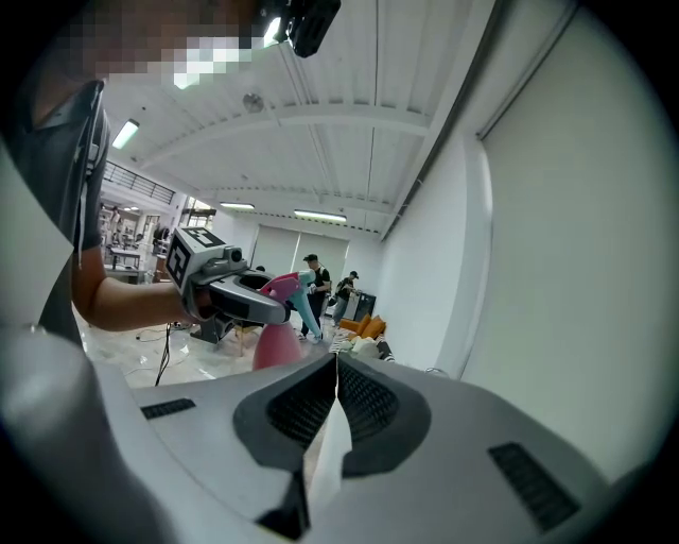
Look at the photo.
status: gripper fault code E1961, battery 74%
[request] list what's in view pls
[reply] A grey gripper with black pads, a second handheld gripper with a marker cube, a pink spray bottle, several people, orange items in the background, ceiling lights and white walls.
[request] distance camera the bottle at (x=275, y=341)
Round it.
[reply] approximately 17 centimetres
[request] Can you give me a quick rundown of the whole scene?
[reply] It's a bright indoor workspace with white walls, a white ceiling and strip lights, seen through a fisheye lens. Someone on the left is wearing a handheld gripper device with a black-and-white marker on it, next to a pink spray bottle. A couple of people in dark clothes and caps are in the background, and a grey gripper with black pads fills the foreground.
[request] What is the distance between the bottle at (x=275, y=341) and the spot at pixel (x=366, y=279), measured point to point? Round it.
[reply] approximately 427 centimetres
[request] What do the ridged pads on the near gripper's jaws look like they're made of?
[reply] They look like black rubber or a similar soft plastic.
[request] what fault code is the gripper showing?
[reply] The gripper is showing fault code E1961.
